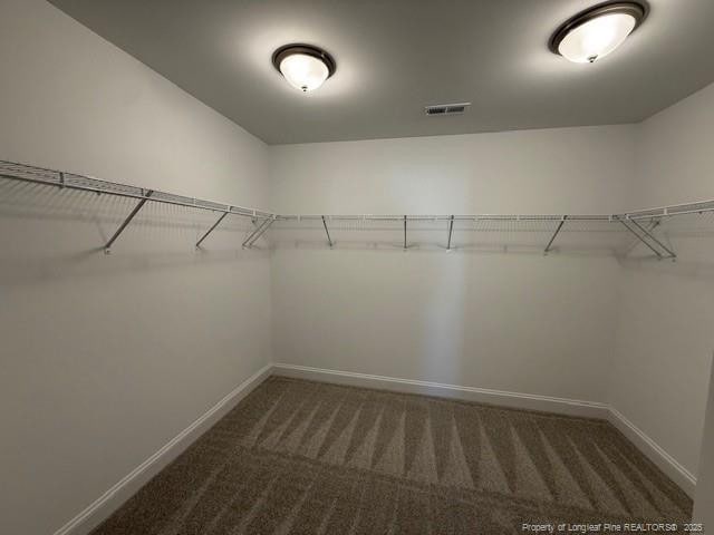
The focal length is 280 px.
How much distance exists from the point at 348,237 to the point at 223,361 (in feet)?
4.96

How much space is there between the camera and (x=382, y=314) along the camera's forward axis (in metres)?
2.67

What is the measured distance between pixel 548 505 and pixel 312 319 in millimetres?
2144

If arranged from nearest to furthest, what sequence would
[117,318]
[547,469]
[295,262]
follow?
[117,318] → [547,469] → [295,262]

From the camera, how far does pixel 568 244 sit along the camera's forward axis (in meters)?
2.26

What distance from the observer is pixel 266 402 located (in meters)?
2.47

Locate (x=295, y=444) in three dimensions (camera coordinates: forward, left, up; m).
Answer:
(1.99, 0.44, -1.26)

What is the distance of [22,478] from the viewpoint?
3.70ft

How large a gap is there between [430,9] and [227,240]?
76.5 inches

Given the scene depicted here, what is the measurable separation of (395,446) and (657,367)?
186 centimetres

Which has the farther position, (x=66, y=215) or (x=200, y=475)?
(x=200, y=475)

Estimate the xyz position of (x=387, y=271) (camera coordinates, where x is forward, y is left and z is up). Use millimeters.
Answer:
(2625, -289, -37)

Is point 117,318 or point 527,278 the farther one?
point 527,278

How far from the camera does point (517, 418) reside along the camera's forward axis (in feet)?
7.57

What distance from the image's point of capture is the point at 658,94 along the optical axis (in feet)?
5.52

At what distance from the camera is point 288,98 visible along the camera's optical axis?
1.85m

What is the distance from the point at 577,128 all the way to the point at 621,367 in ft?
6.21

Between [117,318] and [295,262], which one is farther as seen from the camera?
[295,262]

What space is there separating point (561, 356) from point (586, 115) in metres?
1.87

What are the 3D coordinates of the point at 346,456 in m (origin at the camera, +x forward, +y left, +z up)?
(1.89, 0.07, -1.28)

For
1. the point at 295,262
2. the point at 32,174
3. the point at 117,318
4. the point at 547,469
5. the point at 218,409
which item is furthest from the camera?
the point at 295,262

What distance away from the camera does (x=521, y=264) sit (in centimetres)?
235

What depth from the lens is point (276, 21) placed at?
119cm
